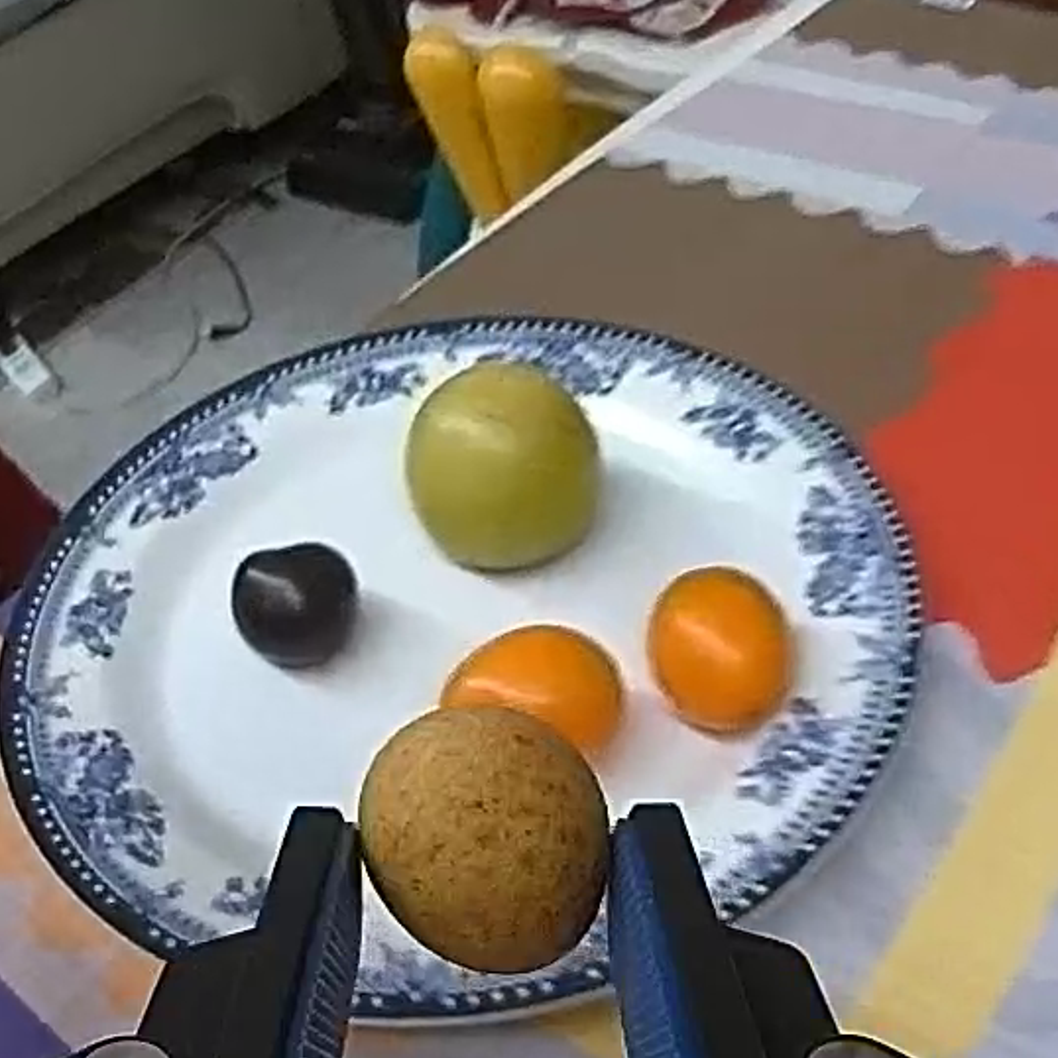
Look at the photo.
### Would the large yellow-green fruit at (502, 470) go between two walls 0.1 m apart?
Yes.

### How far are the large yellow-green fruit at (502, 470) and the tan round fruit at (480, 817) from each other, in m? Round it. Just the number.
0.17

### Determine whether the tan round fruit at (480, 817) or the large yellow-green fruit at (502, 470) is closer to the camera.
tan round fruit

